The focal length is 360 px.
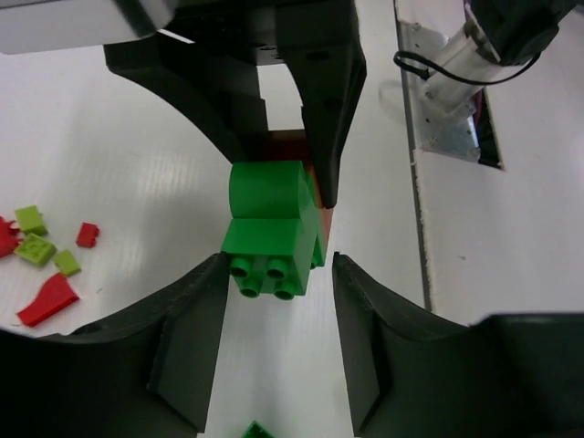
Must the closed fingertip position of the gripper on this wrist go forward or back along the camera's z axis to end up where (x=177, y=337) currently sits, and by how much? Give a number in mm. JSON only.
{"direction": "back", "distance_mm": 62}

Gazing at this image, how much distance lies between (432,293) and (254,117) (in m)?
0.245

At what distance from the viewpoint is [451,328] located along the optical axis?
0.244ft

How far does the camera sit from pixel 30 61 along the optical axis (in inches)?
11.50

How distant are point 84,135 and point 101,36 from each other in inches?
10.13

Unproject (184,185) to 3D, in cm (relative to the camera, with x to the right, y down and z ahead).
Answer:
(-9.2, -2.8, 29.8)

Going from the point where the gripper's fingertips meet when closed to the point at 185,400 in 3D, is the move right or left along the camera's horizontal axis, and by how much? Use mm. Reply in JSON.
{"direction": "left", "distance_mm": 22}

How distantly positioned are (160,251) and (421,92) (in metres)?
0.350

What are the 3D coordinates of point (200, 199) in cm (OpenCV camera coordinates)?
(-7.9, -1.7, 29.8)

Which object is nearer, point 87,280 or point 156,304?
point 156,304

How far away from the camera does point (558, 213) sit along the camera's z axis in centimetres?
43.8

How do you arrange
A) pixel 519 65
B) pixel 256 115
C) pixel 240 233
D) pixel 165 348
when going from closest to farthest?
pixel 165 348 < pixel 240 233 < pixel 256 115 < pixel 519 65

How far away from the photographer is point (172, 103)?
14.5cm

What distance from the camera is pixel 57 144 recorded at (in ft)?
0.902

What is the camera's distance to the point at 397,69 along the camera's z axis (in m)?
0.446

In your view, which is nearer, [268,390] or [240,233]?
[240,233]

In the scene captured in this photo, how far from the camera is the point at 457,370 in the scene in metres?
0.045

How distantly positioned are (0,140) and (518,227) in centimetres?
50.0

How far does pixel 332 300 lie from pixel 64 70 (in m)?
0.299

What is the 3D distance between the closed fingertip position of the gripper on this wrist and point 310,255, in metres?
0.022

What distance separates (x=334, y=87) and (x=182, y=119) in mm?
227

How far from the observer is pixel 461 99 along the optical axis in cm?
41.7

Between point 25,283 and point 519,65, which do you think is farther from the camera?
point 519,65

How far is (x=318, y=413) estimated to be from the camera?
0.267 m

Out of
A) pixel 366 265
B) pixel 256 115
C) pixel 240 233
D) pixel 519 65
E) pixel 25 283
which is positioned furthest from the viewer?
pixel 519 65

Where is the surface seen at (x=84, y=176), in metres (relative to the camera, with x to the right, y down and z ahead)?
(-0.163, -0.033, 0.273)

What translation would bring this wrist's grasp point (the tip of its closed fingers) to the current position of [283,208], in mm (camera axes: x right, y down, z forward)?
(2, -23, 2)
